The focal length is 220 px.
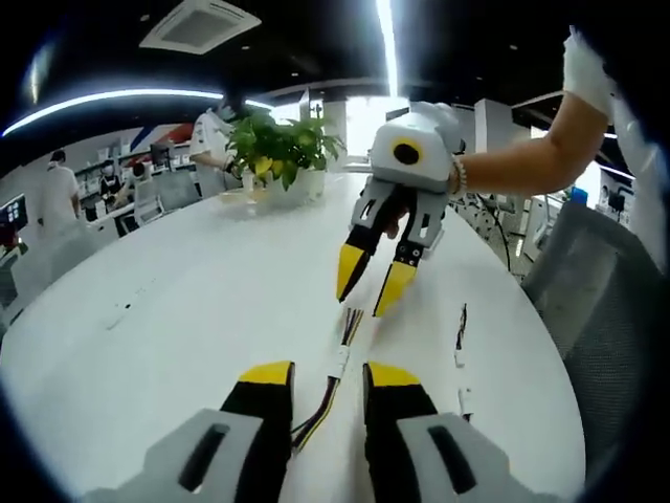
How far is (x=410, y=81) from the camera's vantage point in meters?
3.101

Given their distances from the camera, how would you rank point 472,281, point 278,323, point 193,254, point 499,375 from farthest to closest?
point 193,254
point 472,281
point 278,323
point 499,375

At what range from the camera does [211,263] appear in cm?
35.3

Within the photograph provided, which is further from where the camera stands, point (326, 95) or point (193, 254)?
point (326, 95)

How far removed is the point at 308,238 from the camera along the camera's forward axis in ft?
1.445

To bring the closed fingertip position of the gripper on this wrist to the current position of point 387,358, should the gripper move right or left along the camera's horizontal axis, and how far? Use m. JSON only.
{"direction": "right", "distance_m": 0.051}

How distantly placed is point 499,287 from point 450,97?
5127 mm

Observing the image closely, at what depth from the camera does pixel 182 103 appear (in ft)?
9.636

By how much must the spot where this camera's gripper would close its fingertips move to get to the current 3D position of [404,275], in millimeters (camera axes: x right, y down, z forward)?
(60, -37, 49)

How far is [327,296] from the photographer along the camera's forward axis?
27.0 cm

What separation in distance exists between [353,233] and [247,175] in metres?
0.598

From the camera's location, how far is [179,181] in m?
1.956

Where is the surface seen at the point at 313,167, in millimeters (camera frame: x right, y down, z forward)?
(-64, -284, 647)

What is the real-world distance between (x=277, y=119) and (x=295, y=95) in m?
4.629

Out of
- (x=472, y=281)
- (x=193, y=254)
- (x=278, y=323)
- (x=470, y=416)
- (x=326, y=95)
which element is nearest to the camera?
(x=470, y=416)

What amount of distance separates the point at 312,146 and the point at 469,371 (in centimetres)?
64.1

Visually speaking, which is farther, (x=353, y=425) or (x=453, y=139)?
(x=453, y=139)

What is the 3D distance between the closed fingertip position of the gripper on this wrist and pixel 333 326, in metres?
0.100

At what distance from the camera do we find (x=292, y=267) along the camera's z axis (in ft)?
1.099

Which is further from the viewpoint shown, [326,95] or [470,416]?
[326,95]

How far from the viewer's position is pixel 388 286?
174 mm

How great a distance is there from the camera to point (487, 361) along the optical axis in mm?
159

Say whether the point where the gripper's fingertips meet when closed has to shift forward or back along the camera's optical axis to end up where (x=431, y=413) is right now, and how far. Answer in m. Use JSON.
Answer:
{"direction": "back", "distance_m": 0.068}

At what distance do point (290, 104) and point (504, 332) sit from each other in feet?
17.462

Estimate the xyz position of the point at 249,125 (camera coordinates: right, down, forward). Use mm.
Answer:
(-262, -414, 561)

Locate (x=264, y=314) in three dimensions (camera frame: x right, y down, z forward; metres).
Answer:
(-0.079, 0.064, 0.238)

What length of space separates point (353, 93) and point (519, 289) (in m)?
5.019
